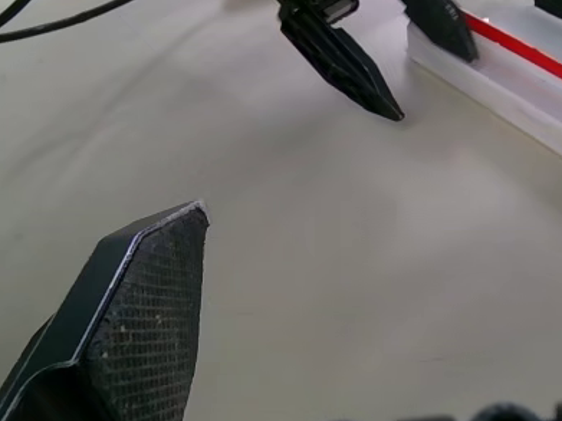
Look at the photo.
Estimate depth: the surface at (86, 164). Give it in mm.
305 millimeters
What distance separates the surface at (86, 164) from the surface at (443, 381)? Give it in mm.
207 millimeters
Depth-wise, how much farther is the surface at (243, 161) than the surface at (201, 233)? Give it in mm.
186 millimeters
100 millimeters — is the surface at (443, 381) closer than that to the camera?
no
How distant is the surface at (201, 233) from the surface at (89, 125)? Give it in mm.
242 millimeters
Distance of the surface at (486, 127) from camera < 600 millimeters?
yes
